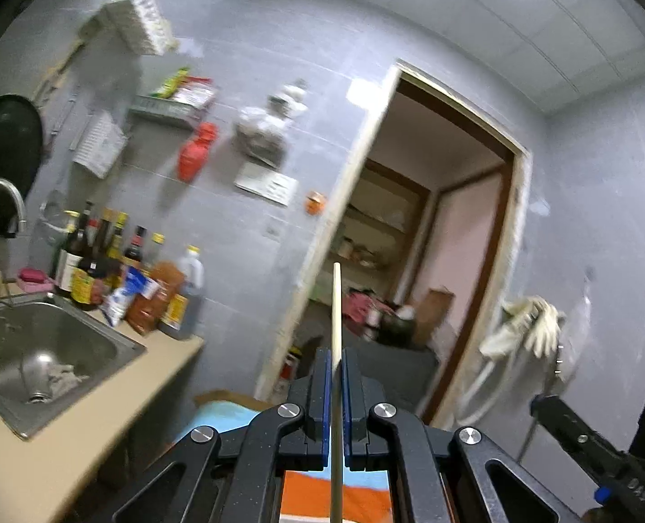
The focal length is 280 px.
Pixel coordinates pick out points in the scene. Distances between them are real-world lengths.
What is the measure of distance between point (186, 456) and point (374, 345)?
1.249 metres

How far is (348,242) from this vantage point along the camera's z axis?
87.46 inches

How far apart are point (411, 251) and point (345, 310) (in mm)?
746

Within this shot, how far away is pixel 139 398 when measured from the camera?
34.8cm

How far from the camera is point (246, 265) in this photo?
2.610ft

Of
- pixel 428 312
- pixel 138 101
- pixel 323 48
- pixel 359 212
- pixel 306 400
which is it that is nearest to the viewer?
pixel 306 400

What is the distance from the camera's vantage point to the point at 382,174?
218.3 centimetres

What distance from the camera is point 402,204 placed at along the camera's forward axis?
232.2 centimetres

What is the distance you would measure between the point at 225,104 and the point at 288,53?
32.5cm

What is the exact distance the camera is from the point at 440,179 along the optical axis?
2188 millimetres

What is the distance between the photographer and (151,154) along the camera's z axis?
29.45 inches

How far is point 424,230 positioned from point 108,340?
2.177 meters

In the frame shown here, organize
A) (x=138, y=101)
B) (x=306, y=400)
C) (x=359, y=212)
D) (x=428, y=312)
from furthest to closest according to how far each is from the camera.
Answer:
(x=359, y=212), (x=428, y=312), (x=138, y=101), (x=306, y=400)

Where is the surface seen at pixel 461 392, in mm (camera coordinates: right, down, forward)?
(538, 500, 888)

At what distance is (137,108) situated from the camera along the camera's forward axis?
0.641 meters

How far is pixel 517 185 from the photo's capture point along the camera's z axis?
1000 millimetres

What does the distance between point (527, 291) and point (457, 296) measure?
1.751 feet

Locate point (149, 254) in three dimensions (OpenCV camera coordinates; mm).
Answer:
(-539, -34, 746)

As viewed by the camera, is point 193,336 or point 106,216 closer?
point 106,216

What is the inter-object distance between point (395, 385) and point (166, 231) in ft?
3.960

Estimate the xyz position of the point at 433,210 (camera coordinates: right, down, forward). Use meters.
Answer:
(0.911, -0.439, 2.155)

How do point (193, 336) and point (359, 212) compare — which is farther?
point (359, 212)
